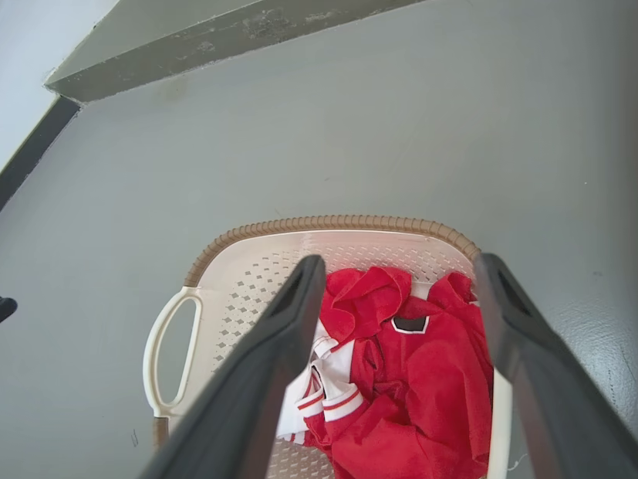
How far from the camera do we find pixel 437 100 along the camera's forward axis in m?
0.429

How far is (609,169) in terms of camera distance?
0.305m

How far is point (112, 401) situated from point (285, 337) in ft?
2.043

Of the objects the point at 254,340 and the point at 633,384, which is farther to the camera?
the point at 633,384

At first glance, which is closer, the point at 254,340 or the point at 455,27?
the point at 254,340

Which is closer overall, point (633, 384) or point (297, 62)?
point (633, 384)

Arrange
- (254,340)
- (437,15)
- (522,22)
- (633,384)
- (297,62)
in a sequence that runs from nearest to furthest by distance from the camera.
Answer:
1. (254,340)
2. (633,384)
3. (522,22)
4. (437,15)
5. (297,62)

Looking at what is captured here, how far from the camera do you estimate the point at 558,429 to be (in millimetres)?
56

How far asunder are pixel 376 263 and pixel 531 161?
0.189m

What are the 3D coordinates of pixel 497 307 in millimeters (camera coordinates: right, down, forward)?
(41, 16, 80)

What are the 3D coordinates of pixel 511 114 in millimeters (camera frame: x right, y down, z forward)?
(206, -134, 373)

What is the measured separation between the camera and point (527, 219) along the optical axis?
1.097ft

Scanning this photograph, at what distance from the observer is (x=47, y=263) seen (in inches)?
31.77

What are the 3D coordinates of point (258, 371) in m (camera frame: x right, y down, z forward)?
(-0.011, 0.025, 0.074)

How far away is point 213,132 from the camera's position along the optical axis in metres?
0.645

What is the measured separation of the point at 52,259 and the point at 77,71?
373 mm

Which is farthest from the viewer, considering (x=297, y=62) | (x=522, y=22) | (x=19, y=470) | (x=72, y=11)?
(x=72, y=11)

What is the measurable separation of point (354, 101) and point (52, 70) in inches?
28.58

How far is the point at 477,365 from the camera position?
0.269 metres

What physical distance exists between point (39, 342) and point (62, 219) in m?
0.237

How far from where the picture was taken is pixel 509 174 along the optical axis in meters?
0.357

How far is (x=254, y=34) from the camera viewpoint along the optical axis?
24.21 inches

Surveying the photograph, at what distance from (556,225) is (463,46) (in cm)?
25.4
